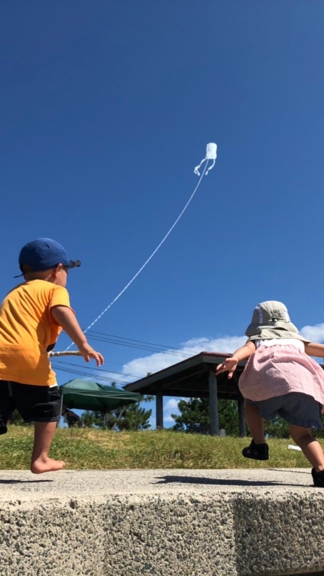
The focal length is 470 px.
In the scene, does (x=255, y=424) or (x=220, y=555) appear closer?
(x=220, y=555)

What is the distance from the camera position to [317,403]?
8.55 feet

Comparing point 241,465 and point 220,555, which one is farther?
point 241,465

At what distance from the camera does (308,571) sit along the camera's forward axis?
1.59 m

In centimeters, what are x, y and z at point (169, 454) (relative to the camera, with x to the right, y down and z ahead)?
(8, 177, 497)

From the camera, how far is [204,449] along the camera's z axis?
17.6 feet

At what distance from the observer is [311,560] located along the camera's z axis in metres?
1.58

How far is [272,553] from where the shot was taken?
60.4 inches

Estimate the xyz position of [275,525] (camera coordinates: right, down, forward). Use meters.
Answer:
(0.38, 0.80, 1.57)

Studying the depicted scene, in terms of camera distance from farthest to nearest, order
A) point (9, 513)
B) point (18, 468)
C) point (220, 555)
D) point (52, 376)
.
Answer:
1. point (18, 468)
2. point (52, 376)
3. point (220, 555)
4. point (9, 513)

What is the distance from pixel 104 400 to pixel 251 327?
37.6ft

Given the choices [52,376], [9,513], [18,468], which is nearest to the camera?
[9,513]

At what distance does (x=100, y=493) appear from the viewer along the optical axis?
1437 millimetres

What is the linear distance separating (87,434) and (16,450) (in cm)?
318

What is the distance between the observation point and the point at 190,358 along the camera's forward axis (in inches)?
579

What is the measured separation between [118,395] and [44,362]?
435 inches

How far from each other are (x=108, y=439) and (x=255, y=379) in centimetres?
554

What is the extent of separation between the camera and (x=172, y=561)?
1.38m

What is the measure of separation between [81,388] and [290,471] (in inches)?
408

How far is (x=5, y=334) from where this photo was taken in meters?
2.42

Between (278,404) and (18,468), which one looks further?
(18,468)

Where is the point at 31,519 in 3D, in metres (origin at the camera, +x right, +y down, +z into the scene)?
(-0.34, 0.59, 1.20)

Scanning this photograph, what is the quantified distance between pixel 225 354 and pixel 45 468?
12.7 metres
